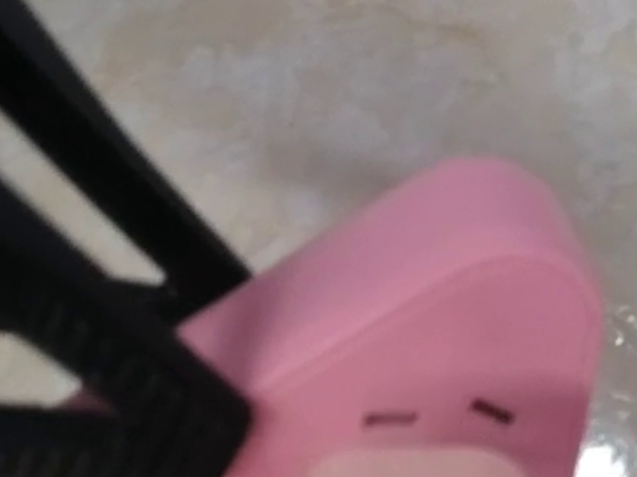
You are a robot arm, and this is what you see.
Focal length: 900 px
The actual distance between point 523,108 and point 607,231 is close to 5 centimetres.
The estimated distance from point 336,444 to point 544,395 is 3 centimetres.
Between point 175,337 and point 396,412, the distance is 3 centimetres.
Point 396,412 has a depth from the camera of 12 centimetres.
